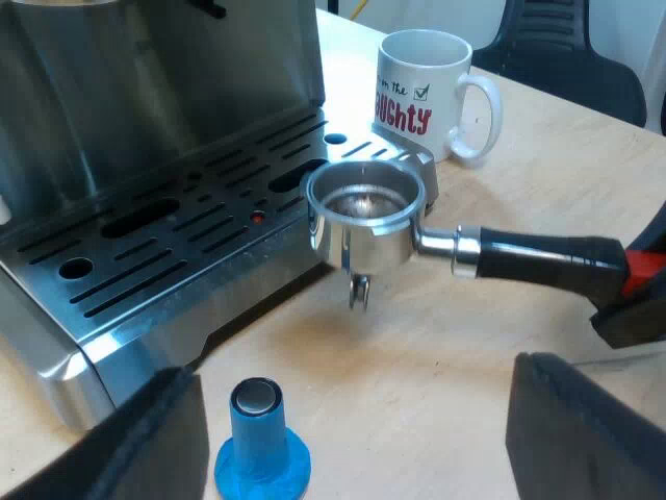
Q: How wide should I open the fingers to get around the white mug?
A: My estimate is 4.3 inches.
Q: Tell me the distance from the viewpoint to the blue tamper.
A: About 12.3 inches from the camera.
